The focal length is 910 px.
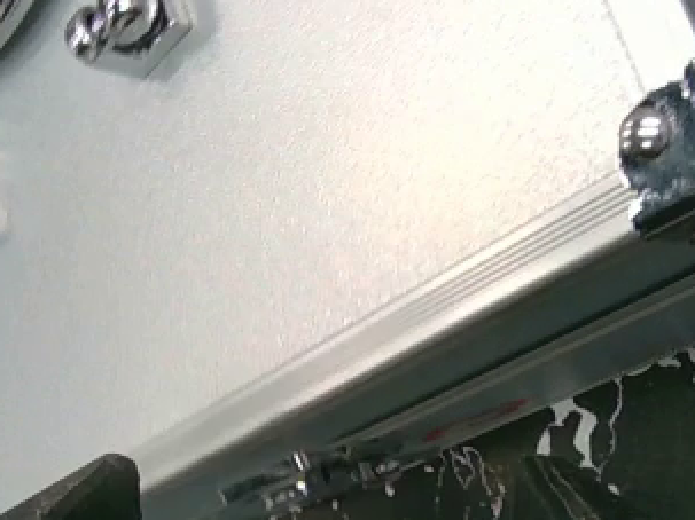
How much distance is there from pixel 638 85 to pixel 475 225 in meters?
0.026

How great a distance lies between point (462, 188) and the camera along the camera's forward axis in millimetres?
122

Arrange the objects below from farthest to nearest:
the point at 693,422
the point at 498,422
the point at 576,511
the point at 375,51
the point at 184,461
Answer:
the point at 498,422 → the point at 693,422 → the point at 184,461 → the point at 375,51 → the point at 576,511

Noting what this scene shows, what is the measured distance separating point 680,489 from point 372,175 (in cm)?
18.3

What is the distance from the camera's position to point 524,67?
0.120 metres

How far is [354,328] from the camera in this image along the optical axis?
13.1 cm

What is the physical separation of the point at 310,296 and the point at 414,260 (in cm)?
2.0

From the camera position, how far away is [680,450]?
0.264 metres

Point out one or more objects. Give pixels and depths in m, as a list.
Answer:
- kit (326, 111): 0.137 m

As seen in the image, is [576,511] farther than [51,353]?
No

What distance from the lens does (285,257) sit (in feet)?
0.462

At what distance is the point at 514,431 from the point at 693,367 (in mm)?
65

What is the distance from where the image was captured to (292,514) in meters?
0.371

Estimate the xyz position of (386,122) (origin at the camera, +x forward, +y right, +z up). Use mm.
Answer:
(129, 6, 19)

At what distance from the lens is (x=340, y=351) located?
0.133 m

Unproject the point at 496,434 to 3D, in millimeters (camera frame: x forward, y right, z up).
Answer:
(304, 51, -60)

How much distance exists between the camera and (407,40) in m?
0.127

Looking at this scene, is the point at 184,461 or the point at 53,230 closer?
the point at 184,461
